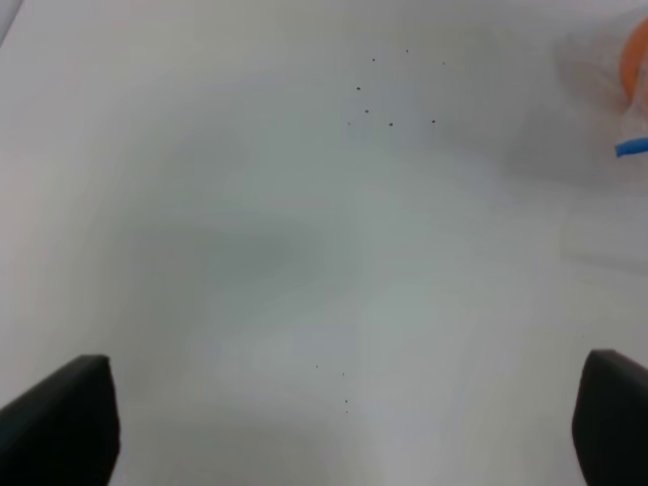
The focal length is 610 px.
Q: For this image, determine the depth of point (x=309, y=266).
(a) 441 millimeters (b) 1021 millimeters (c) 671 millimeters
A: a
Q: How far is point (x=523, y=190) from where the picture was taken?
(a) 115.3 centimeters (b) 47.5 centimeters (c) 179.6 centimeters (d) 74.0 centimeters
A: b
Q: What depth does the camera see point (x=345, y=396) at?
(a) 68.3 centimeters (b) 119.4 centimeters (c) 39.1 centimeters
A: c
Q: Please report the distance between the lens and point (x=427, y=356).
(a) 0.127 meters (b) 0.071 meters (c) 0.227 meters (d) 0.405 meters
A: d
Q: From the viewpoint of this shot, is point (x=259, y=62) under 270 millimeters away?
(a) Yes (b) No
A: b
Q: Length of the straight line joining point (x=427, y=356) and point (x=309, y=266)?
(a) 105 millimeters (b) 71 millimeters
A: a
